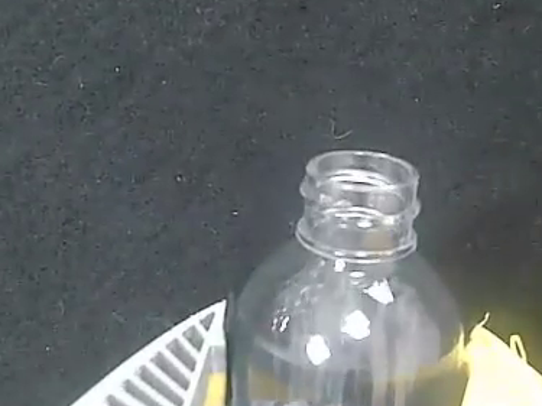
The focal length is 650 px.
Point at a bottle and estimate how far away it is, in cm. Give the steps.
Location: (347, 376)
Opposite edges: (230, 368), (461, 368)
Size in pixels = 461 - 230 = 231 px
Actual size: about 4.2 cm
Distance from the camera = focal length * actual size / size in pixels = 650 * 4.2 / 231 = 11.8 cm
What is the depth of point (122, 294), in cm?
18.6
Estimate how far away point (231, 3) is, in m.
0.181
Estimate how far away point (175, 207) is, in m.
0.184
